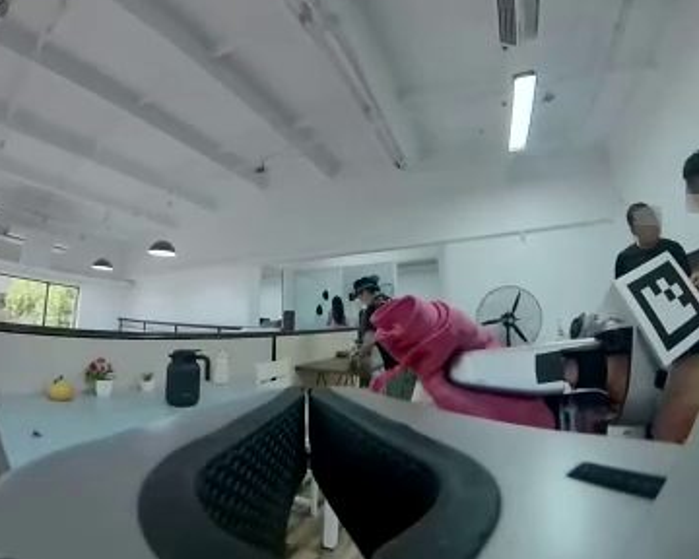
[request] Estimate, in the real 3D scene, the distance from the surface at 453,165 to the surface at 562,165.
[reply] approx. 5.0 feet
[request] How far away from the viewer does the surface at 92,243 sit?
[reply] approx. 15.5 feet
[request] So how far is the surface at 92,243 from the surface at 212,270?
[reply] approx. 9.2 feet
